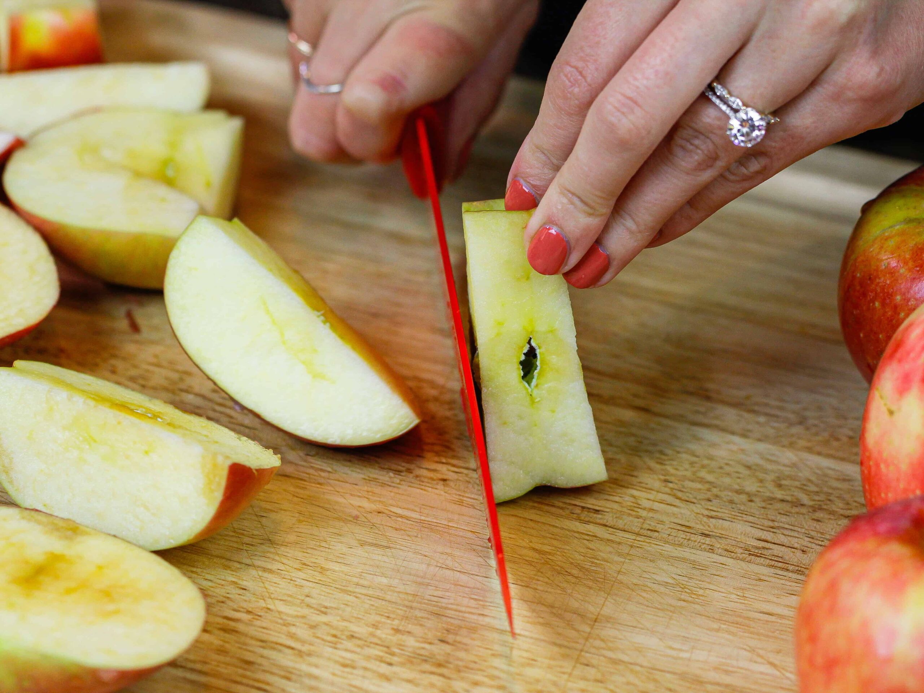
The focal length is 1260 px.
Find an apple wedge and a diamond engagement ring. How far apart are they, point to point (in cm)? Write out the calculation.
Apple wedge: at (526, 363), depth: about 28.9 cm
Diamond engagement ring: at (740, 116), depth: about 26.8 cm
Offset across the image: about 6.9 cm
Depth offset = 28.9 - 26.8 = 2.1 cm
Distance = sqrt(offset across the image^2 + depth offset^2) = sqrt(6.9^2 + 2.1^2) = 7.2 cm
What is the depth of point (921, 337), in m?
0.249
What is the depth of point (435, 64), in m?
0.354
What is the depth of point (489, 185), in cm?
41.6
